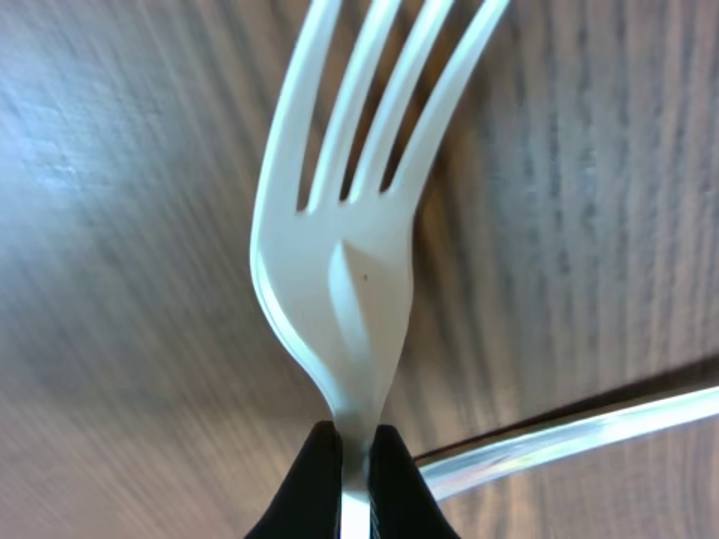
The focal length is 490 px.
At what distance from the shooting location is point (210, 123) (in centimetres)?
7.3

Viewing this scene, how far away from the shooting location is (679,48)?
0.221ft

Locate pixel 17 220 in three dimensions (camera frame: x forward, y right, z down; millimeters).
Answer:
(81, -57, -8)

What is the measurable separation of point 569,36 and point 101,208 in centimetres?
7.6

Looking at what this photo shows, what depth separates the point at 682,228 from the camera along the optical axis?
8.2cm

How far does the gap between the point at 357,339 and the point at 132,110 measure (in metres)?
0.05

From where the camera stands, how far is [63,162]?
7.6cm

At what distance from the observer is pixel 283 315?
84 millimetres

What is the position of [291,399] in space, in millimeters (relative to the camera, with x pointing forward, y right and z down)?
(102, -14, 27)

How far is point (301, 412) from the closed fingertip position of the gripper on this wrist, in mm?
15

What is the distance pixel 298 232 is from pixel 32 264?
49mm

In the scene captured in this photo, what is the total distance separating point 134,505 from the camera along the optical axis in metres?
0.12

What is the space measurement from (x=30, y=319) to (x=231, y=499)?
63mm

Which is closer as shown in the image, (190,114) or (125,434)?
(190,114)

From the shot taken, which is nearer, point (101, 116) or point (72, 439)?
point (101, 116)

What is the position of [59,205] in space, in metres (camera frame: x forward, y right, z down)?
(0.079, -0.049, -0.010)

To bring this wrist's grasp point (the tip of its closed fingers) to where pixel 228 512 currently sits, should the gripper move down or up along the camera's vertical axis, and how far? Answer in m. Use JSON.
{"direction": "down", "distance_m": 0.028}

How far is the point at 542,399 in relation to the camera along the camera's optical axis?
10.2cm

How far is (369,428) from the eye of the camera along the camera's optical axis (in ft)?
0.30

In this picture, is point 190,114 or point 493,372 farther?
point 493,372

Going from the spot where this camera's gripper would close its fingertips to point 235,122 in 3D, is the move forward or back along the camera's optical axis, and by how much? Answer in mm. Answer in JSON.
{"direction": "back", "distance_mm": 23}

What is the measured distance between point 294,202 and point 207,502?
0.09 m

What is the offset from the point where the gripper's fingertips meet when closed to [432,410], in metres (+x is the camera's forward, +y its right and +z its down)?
(0.009, 0.017, -0.004)

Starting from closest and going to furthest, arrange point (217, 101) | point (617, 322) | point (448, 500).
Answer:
point (217, 101) → point (617, 322) → point (448, 500)

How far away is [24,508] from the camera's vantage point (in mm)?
122

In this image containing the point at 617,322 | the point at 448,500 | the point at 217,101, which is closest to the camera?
the point at 217,101
